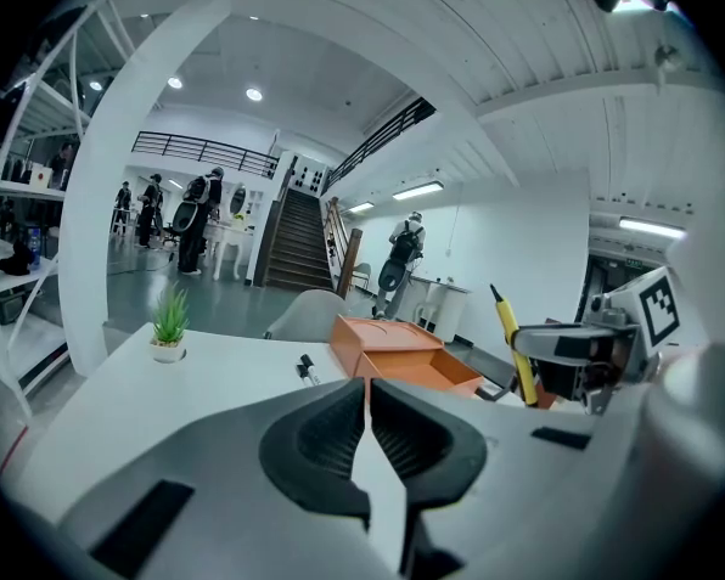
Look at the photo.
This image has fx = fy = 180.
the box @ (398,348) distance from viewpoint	0.36 m
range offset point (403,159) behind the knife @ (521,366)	2.40 m
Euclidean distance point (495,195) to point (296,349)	3.15 m
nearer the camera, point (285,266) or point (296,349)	point (296,349)
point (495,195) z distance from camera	2.16 m
